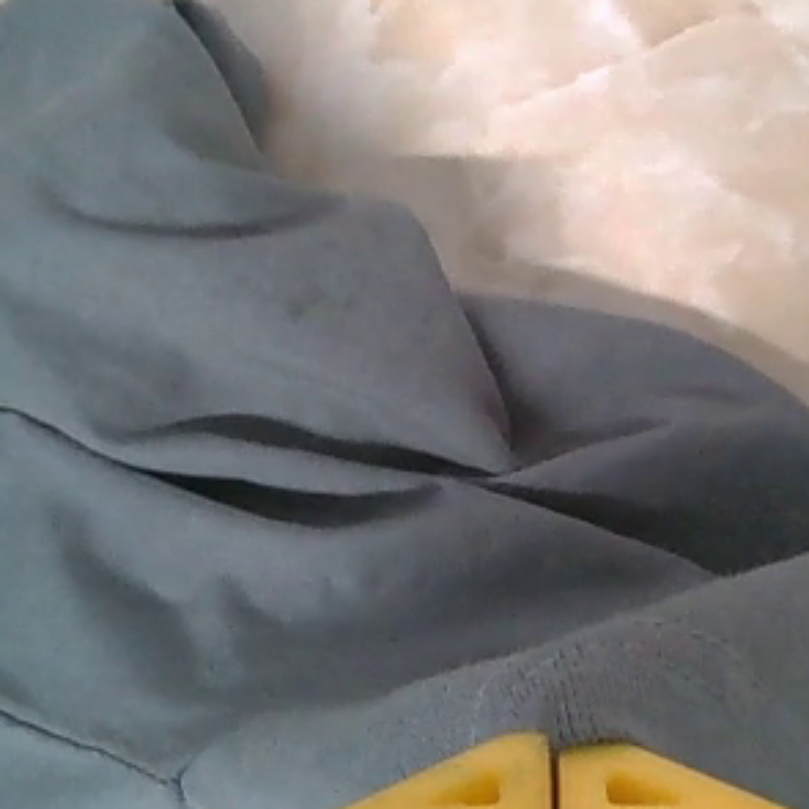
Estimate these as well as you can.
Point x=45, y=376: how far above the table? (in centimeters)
5.6 centimetres
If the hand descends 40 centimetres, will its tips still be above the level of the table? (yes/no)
No
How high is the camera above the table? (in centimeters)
26.0 centimetres
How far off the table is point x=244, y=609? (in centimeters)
3.5 centimetres
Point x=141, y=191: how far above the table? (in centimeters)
6.1 centimetres
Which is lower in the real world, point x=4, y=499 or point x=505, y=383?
Point x=505, y=383
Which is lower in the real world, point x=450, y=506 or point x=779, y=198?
Point x=779, y=198
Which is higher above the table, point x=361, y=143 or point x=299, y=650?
Point x=299, y=650
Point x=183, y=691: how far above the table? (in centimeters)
3.6 centimetres
